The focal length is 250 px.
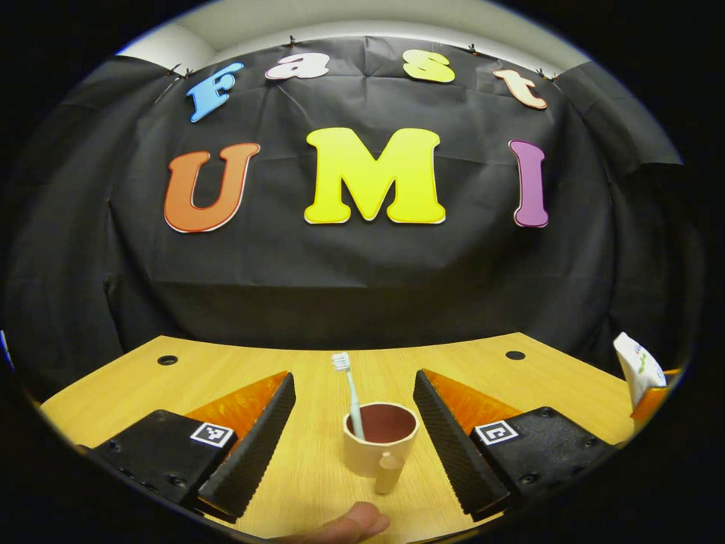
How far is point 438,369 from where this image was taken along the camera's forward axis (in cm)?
45.0

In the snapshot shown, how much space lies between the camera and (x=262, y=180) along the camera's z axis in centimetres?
52.9

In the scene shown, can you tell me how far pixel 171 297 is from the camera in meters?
0.493

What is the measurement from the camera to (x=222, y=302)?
517 millimetres

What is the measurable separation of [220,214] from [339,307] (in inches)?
15.63

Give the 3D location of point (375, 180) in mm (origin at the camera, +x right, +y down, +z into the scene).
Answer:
(33, -252, 545)

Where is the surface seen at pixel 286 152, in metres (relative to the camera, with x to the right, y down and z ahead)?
(-0.194, -0.356, 0.536)

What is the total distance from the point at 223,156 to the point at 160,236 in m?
0.304

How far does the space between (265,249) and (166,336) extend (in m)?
0.434

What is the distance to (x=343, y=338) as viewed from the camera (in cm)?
56.3

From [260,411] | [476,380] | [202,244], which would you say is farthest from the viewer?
[202,244]

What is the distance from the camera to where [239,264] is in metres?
0.517

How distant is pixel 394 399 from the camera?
35.5cm

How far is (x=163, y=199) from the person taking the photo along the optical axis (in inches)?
18.88

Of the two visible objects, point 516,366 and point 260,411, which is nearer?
point 260,411

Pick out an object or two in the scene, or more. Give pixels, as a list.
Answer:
- toothbrush (356, 416)
- cup (381, 441)
- pale wooden desktop (299, 483)

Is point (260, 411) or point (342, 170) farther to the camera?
point (342, 170)

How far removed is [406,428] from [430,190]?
0.557 meters
